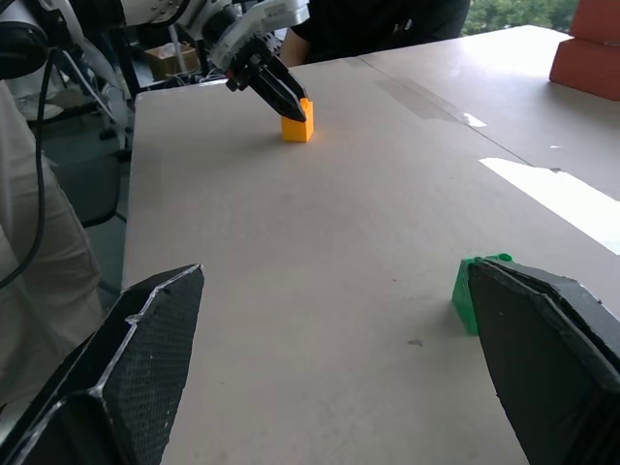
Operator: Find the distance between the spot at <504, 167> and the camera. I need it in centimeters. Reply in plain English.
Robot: 36.3 centimetres or so.
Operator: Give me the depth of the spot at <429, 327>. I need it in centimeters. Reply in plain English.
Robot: Approximately 23.0 centimetres.
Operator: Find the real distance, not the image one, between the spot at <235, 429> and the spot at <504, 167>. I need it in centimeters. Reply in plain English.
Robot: That's roughly 32.5 centimetres.
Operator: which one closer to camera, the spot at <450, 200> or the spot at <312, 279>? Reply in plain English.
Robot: The spot at <312, 279> is nearer.
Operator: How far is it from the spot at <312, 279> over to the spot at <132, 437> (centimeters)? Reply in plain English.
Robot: Somewhere around 21.2 centimetres.
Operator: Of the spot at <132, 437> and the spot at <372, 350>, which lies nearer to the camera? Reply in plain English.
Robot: The spot at <132, 437>, it seems.
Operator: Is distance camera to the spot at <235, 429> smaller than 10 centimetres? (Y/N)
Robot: N
